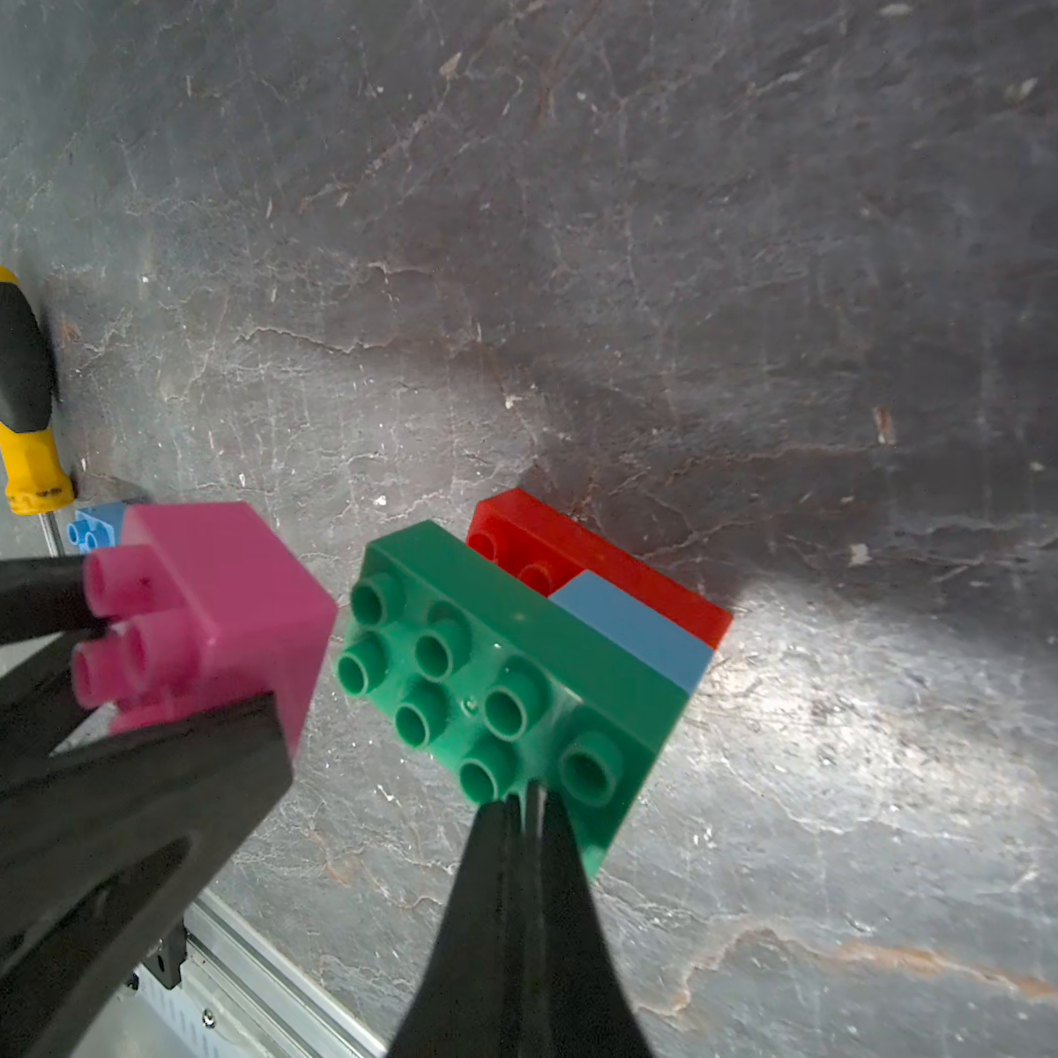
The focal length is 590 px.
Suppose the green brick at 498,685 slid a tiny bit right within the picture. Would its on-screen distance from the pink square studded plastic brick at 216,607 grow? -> yes
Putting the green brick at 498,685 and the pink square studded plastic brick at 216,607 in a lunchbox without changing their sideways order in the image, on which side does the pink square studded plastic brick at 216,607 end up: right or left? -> left
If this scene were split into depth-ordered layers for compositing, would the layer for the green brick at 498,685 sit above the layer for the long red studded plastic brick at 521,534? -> yes
